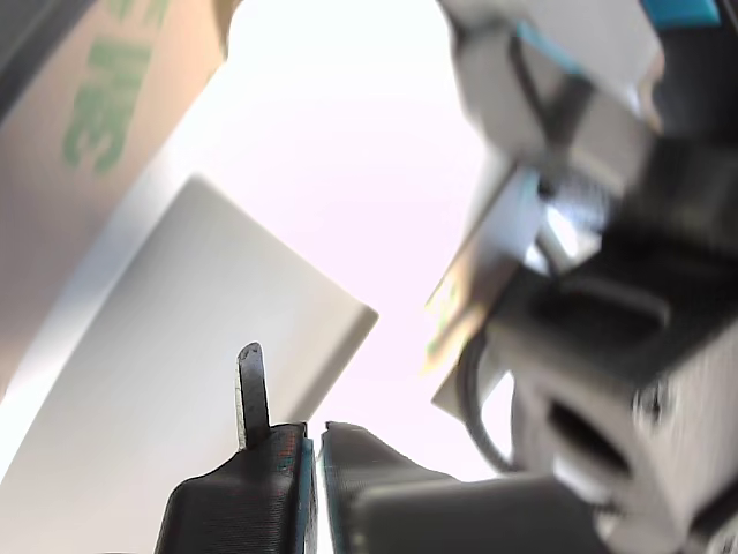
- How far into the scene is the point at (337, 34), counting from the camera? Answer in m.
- 0.149 meters
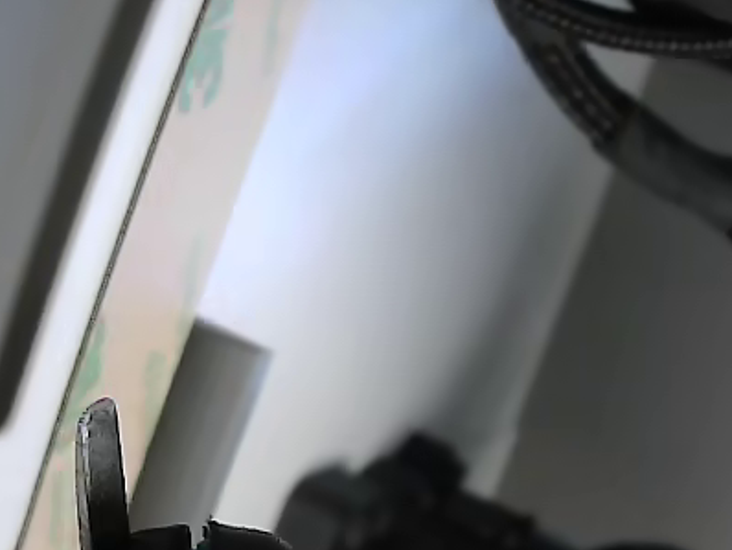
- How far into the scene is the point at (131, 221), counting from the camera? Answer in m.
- 0.190 meters
